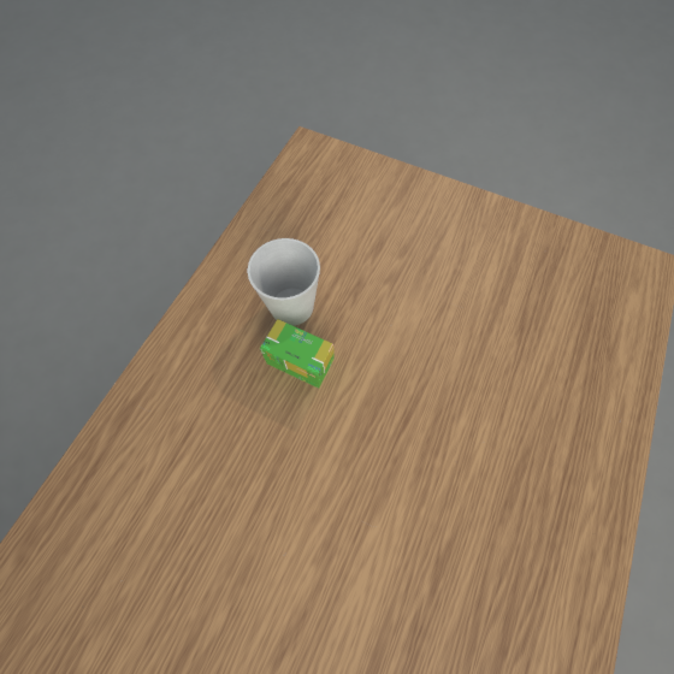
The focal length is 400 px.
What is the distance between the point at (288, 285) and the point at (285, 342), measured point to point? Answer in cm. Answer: 12.1
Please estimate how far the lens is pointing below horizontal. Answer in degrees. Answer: 67
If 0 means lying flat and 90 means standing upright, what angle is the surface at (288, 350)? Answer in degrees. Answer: 0
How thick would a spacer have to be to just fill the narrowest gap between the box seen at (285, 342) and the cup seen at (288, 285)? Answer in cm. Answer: 1.0
